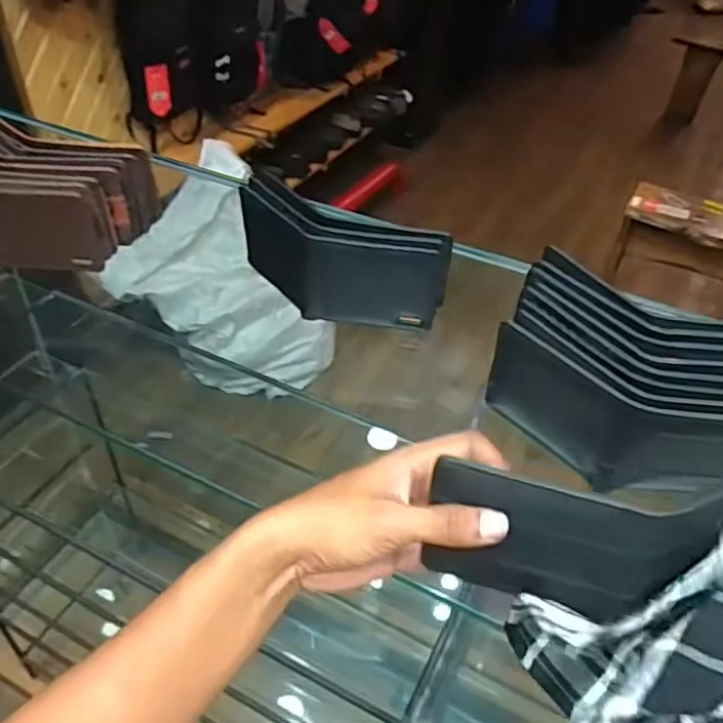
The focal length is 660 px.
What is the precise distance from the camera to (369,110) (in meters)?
2.783

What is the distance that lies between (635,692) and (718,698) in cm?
3.9

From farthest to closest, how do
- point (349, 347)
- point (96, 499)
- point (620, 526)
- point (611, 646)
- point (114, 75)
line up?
point (349, 347)
point (114, 75)
point (96, 499)
point (611, 646)
point (620, 526)

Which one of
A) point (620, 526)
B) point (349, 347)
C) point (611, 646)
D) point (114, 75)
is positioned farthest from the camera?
point (349, 347)

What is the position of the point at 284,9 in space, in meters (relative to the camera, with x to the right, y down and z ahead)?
(-0.241, -1.104, 2.076)

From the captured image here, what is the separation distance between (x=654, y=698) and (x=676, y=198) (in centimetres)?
223.0

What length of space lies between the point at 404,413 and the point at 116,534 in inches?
38.56

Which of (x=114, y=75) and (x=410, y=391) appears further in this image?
(x=410, y=391)

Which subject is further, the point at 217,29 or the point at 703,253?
the point at 703,253

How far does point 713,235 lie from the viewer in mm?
2110

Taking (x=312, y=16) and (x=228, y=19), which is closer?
(x=228, y=19)

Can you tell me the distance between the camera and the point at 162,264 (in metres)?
1.861

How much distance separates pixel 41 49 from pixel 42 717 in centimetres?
168.1

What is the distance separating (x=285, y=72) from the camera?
2356 mm

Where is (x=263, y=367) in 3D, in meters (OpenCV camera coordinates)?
(-0.299, 0.019, 2.011)

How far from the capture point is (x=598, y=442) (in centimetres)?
46.7

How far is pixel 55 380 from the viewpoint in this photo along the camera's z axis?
1.265 meters

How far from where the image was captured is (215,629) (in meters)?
0.370

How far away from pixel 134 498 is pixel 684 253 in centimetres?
186.8

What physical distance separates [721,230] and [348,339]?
125.7cm

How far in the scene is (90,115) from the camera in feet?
5.857

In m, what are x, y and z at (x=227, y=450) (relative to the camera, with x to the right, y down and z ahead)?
(-0.368, 0.244, 1.812)

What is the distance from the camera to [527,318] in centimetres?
49.4
